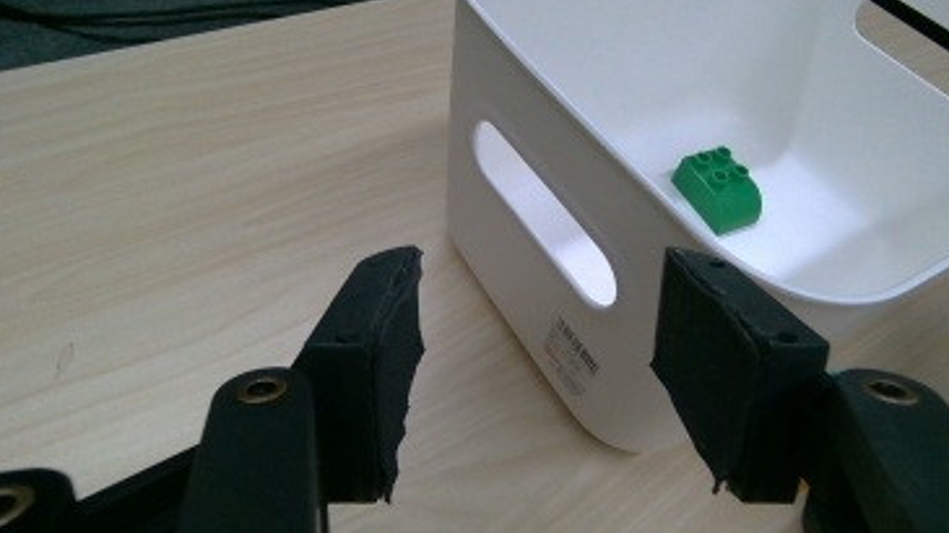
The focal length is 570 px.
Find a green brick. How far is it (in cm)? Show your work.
Pixel: (713, 180)
Opposite edges: (692, 155), (750, 224)
Apparent span = √((750 − 692)² + (224 − 155)²) = 90 px
Real span ≈ 5.4 cm
Distance = focal length × real span / apparent span = 570 × 5.4 / 90 = 34.2 cm
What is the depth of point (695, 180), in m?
0.338
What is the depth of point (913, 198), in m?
0.321
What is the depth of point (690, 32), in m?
0.323
